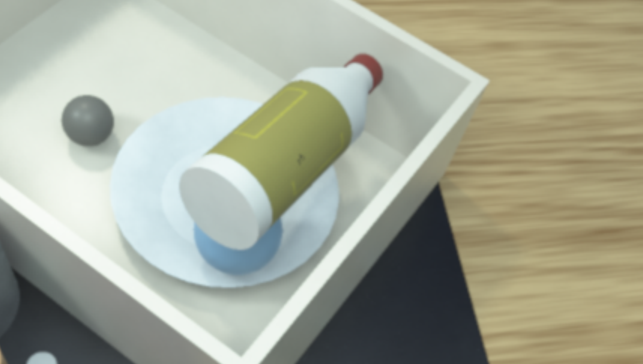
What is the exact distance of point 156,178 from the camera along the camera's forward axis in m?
0.64

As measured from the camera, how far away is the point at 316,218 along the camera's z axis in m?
0.62

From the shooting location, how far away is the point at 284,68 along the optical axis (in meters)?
0.71

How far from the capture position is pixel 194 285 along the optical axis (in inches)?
23.34

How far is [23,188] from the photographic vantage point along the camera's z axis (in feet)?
2.03

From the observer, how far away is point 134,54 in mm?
716

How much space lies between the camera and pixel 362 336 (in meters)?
0.59

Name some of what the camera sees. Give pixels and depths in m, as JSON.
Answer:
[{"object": "ball", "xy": [87, 121], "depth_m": 0.620}]

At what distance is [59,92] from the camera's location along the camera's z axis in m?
0.68
